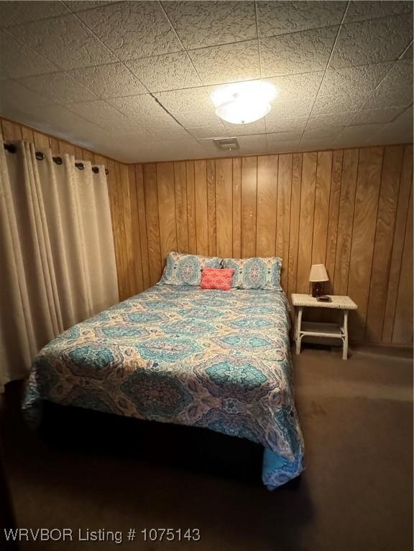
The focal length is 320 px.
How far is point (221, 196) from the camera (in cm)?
335.9
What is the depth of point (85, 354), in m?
1.873
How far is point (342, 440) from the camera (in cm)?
205.6
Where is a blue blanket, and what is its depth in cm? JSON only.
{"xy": [183, 366], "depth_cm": 176.2}
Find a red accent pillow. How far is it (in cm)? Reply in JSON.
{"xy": [216, 278], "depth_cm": 313.8}
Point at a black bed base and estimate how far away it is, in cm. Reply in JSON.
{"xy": [154, 442], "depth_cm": 187.4}
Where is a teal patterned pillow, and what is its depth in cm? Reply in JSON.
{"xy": [186, 268], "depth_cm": 329.3}
